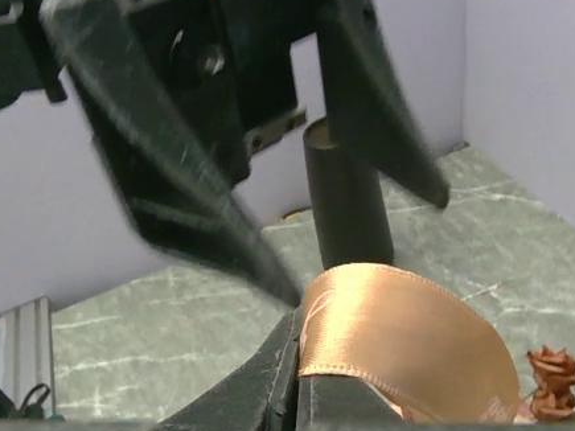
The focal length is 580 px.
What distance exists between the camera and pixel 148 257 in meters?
0.88

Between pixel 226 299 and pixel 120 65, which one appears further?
pixel 226 299

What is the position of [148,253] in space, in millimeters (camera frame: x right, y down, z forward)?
(-208, 58, 880)

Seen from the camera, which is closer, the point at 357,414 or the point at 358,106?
the point at 357,414

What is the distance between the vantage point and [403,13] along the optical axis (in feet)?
2.67

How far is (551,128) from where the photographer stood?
73.8 centimetres

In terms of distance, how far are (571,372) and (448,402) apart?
44.3 cm

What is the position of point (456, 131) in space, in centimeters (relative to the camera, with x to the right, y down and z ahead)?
(28.7, -14.1, 96.4)

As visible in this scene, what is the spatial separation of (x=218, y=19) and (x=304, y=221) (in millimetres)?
659

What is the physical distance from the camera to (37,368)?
2.513ft

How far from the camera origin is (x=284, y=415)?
0.08 meters

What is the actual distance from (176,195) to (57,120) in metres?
0.59

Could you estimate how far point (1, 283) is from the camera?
0.83 metres

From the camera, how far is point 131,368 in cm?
73.2

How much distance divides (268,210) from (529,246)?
15.63 inches

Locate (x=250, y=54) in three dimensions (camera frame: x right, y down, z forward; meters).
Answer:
(-0.015, -0.065, 0.239)

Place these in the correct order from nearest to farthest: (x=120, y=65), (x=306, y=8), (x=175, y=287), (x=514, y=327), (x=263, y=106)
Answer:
(x=120, y=65) → (x=306, y=8) → (x=263, y=106) → (x=514, y=327) → (x=175, y=287)

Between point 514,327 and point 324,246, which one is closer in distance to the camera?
point 514,327

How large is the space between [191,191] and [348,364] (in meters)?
0.11

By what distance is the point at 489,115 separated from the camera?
34.26 inches

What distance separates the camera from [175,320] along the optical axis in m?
0.78

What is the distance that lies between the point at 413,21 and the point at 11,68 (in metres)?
0.66

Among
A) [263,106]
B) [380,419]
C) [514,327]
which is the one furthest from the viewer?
[514,327]
